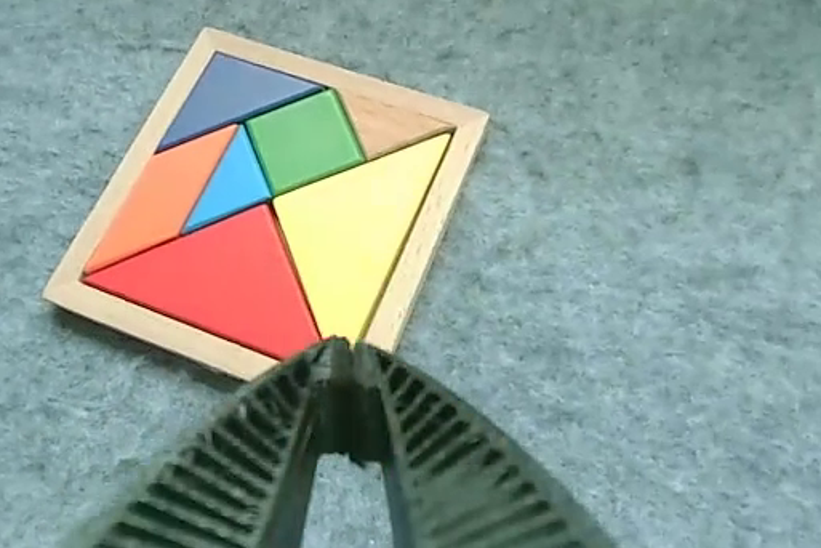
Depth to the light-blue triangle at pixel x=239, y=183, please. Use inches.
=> Looking through the camera, the light-blue triangle at pixel x=239, y=183 is about 10.3 in away.
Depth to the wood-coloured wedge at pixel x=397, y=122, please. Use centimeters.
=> The depth of the wood-coloured wedge at pixel x=397, y=122 is 26.7 cm.
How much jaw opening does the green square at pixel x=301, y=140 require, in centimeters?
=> The green square at pixel x=301, y=140 is approximately 3.6 cm in width.
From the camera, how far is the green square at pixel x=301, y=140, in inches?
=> Seen from the camera, the green square at pixel x=301, y=140 lies at a depth of 10.5 in.
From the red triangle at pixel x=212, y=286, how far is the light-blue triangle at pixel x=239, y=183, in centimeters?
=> As the crow flies, the red triangle at pixel x=212, y=286 to the light-blue triangle at pixel x=239, y=183 is 3.9 cm.
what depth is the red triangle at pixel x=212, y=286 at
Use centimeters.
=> The range from the camera to the red triangle at pixel x=212, y=286 is 24.5 cm.
